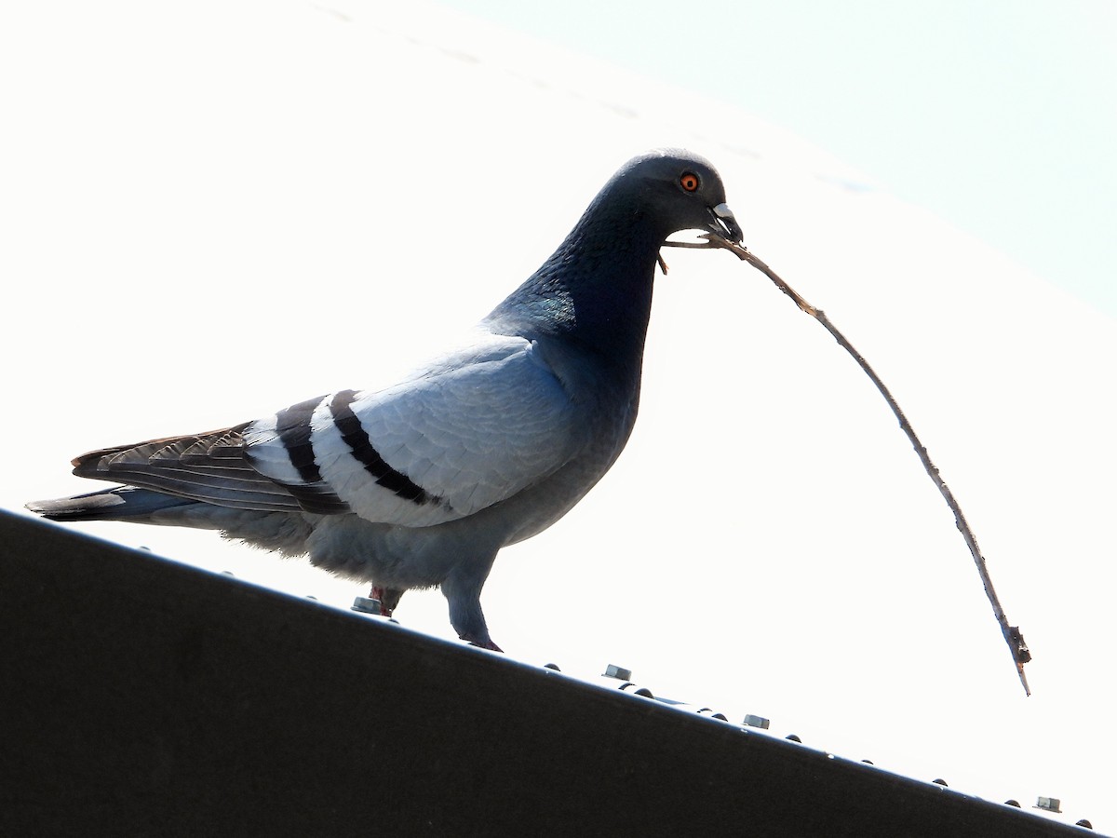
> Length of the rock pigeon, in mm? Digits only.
326
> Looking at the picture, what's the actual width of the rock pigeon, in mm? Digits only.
126
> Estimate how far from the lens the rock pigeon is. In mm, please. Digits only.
782
